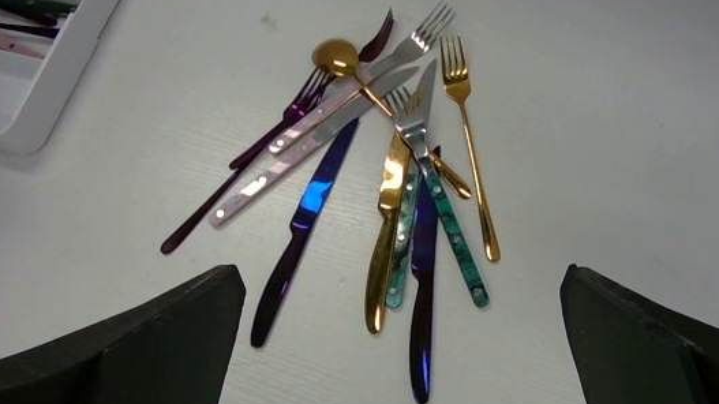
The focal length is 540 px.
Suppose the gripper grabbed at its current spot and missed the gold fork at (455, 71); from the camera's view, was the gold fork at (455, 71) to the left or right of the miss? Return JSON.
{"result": "right"}
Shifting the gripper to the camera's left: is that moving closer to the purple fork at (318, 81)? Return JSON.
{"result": "yes"}
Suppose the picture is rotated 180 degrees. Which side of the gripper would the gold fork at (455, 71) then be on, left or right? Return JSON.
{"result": "left"}
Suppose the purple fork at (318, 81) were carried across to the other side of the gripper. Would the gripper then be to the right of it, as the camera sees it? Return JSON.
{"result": "no"}
